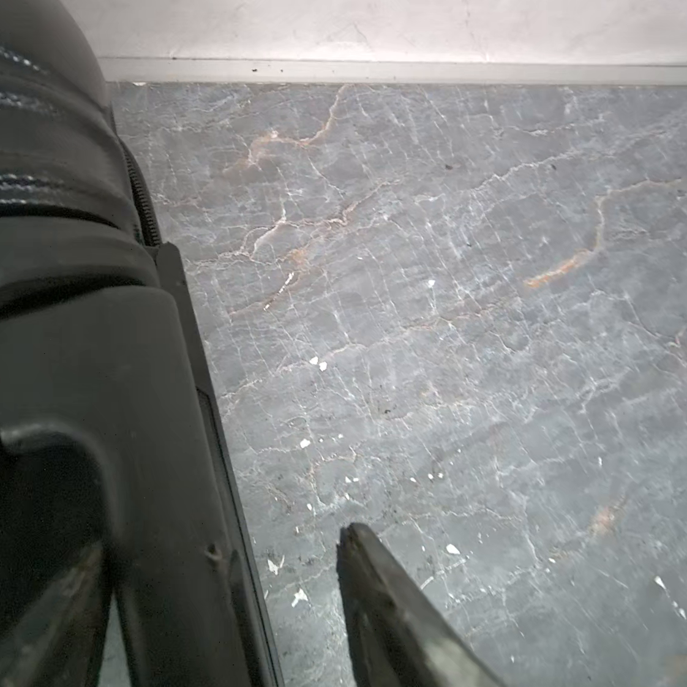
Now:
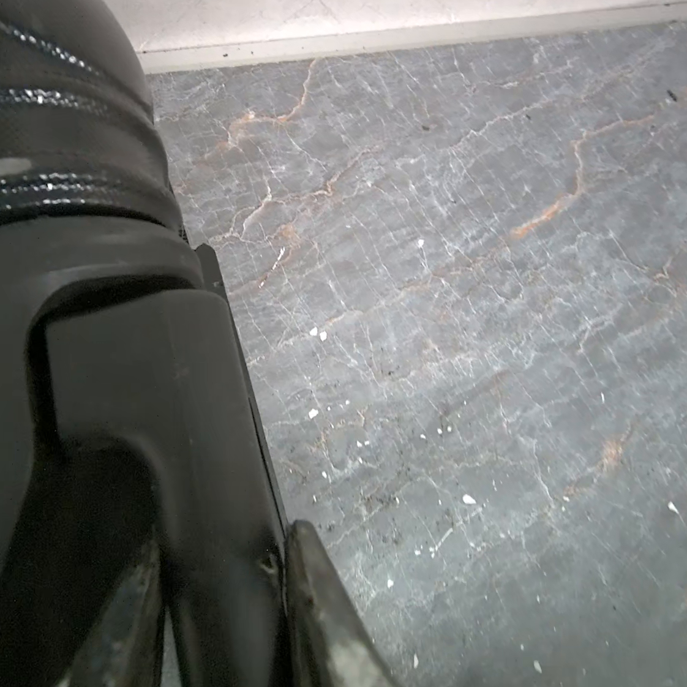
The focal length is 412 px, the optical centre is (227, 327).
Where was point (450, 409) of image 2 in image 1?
[444, 455]
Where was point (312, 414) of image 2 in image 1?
[304, 444]
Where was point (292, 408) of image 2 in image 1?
[284, 436]
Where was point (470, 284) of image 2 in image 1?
[477, 330]
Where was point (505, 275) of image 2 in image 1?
[513, 325]
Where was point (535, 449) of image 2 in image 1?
[525, 506]
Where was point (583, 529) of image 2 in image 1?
[566, 593]
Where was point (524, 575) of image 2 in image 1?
[501, 633]
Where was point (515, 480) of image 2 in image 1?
[502, 535]
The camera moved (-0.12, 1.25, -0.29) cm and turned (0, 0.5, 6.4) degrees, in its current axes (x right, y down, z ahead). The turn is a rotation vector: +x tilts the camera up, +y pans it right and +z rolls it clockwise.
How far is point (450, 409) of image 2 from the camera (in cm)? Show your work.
In image 1: (444, 455)
Lens distortion: small, but non-square pixels can throw off triangulation
Depth ≈ 29.8 cm
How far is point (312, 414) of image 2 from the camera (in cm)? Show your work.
In image 1: (304, 444)
Lens distortion: small, but non-square pixels can throw off triangulation
Depth ≈ 28.6 cm
